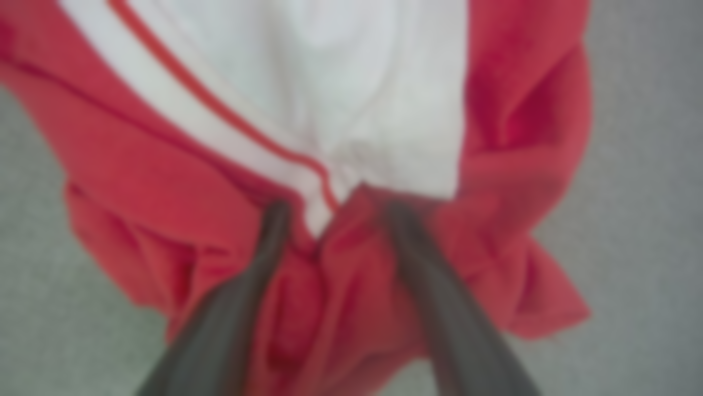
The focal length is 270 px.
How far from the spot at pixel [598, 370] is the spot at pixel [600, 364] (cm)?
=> 0.4
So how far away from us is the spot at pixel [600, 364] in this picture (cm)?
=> 12.8
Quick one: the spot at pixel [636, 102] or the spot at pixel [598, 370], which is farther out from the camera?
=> spot at pixel [598, 370]
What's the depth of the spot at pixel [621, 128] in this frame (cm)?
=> 10.8
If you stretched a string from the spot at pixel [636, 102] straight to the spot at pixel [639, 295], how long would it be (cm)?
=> 9.1
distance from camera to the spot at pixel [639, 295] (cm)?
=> 12.5
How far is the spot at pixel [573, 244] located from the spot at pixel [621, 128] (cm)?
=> 5.3
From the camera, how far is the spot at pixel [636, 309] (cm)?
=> 12.6
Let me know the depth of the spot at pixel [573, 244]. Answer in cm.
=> 11.2
